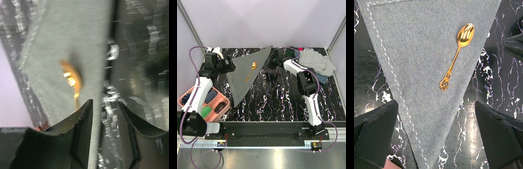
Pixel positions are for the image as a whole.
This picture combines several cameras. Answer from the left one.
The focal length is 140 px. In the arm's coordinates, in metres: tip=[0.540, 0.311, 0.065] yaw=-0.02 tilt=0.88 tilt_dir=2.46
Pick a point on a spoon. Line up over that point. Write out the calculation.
Spoon: at (71, 79)
Going straight down, the gripper lands at: (128, 91)
Offset right in the image ≈ -0.100 m
Offset up in the image ≈ -0.001 m
Image right, in the arm's axes = (cos(yaw), sin(yaw)) = (cos(-0.02), sin(-0.02)) = (1.000, -0.020)
Image up, in the arm's axes = (-sin(yaw), cos(yaw)) = (0.020, 1.000)
Move = offset right × image right + offset up × image up = -0.100 × (1.000, -0.020) + (-0.001) × (0.020, 1.000) = (-0.100, 0.001) m
Target = tip + move = (0.540, 0.311) + (-0.100, 0.001) = (0.440, 0.312) m
Distance to move = √((-0.100)² + 0.001²) = 0.100 m
Lined up before moving (within 0.02 m)? 0.100 ≥ 0.02, so no
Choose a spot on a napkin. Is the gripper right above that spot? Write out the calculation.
Napkin: at (61, 46)
Going straight down, the gripper lands at: (128, 91)
Offset right in the image ≈ -0.141 m
Offset up in the image ≈ 0.050 m
Image right, in the arm's axes = (cos(yaw), sin(yaw)) = (cos(-0.02), sin(-0.02)) = (1.000, -0.020)
Image up, in the arm's axes = (-sin(yaw), cos(yaw)) = (0.020, 1.000)
Move = offset right × image right + offset up × image up = -0.141 × (1.000, -0.020) + 0.050 × (0.020, 1.000) = (-0.140, 0.053) m
Target = tip + move = (0.540, 0.311) + (-0.140, 0.053) = (0.400, 0.364) m
Distance to move = √((-0.140)² + 0.053²) = 0.150 m
Lined up (within 0.02 m)? 0.150 ≥ 0.02, so no
